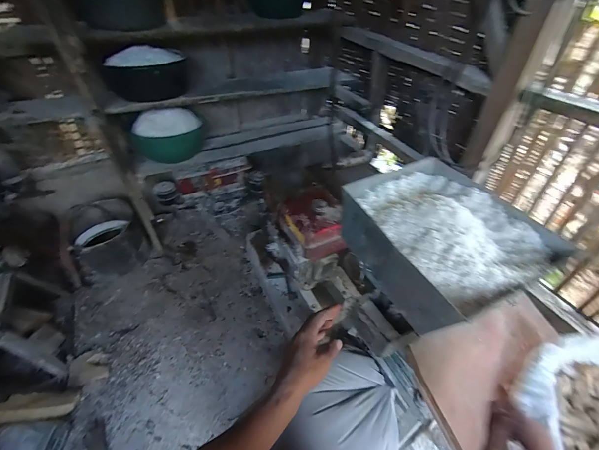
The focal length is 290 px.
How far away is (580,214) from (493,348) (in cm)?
79.4

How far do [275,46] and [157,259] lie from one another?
1546mm

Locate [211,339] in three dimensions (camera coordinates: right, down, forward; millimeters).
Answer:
(-445, 584, 1457)

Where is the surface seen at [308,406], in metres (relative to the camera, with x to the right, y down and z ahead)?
(0.024, 0.510, 0.804)

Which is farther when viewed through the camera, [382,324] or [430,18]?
[430,18]

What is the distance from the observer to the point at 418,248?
43.6 centimetres

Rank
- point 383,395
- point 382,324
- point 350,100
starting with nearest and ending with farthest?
1. point 382,324
2. point 383,395
3. point 350,100

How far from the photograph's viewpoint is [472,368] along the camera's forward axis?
505mm

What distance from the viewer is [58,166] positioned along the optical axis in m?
1.722

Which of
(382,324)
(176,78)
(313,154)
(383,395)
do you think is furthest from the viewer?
(313,154)

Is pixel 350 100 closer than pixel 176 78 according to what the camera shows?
No

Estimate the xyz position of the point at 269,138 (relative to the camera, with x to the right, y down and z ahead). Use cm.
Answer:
(-18.8, -55.1, 185.8)

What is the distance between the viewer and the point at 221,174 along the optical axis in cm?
193.0

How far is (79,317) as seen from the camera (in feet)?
5.203

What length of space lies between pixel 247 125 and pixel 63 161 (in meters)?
1.169

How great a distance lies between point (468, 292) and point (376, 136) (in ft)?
4.396

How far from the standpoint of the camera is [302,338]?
0.422 m

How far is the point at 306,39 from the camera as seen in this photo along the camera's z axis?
1.945 m

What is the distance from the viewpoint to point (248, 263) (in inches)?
71.73

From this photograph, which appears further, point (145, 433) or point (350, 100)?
point (350, 100)

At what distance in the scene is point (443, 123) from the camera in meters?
1.153

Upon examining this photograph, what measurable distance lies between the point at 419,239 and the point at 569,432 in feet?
1.173

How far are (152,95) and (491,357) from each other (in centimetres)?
161.0
